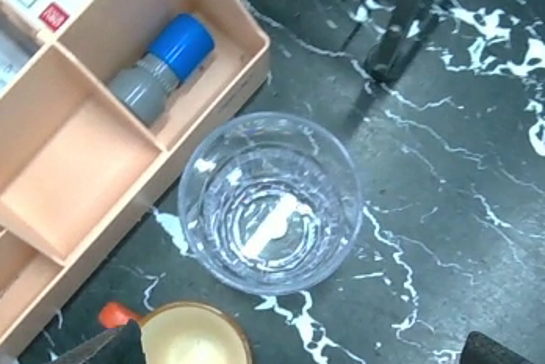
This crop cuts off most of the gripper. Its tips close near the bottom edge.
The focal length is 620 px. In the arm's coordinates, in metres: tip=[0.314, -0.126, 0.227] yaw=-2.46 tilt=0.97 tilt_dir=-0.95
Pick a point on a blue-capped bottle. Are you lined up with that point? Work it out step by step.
Blue-capped bottle: at (144, 85)
Going straight down, the gripper lands at: (273, 335)
Offset right in the image ≈ -0.072 m
Offset up in the image ≈ 0.136 m
Image right, in the arm's axes = (cos(yaw), sin(yaw)) = (cos(-2.46), sin(-2.46)) = (-0.777, -0.630)
Image up, in the arm's axes = (-sin(yaw), cos(yaw)) = (0.630, -0.777)
Move = offset right × image right + offset up × image up = -0.072 × (-0.777, -0.630) + 0.136 × (0.630, -0.777) = (0.142, -0.060) m
New position = tip + move = (0.314, -0.126) + (0.142, -0.060) = (0.456, -0.186) m
Length of the move = √(0.142² + (-0.060)²) = 0.154 m
Lined up (within 0.02 m)? 0.154 ≥ 0.02, so no
